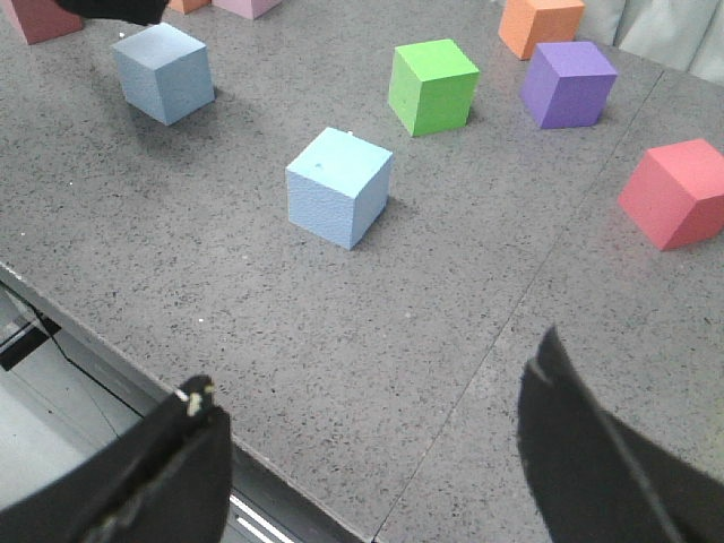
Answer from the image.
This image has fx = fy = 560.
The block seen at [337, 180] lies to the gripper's left.
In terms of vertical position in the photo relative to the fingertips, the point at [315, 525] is further down.
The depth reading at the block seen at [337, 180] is 408 mm.
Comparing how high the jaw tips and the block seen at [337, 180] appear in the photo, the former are lower.
